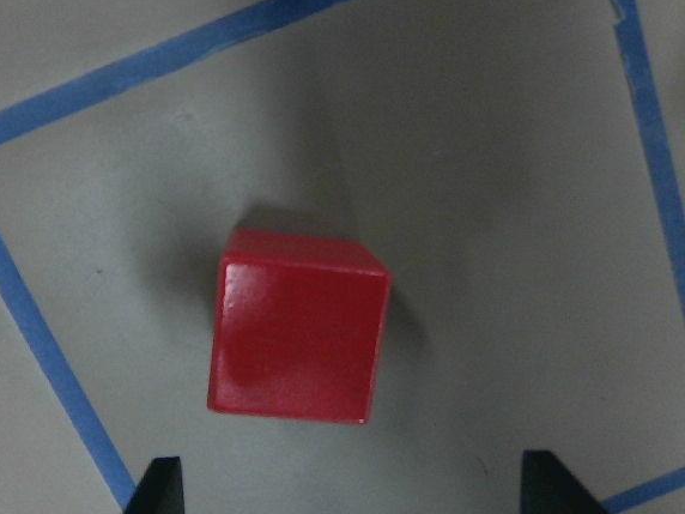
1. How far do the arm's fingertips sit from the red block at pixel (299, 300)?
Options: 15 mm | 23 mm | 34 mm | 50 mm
50 mm
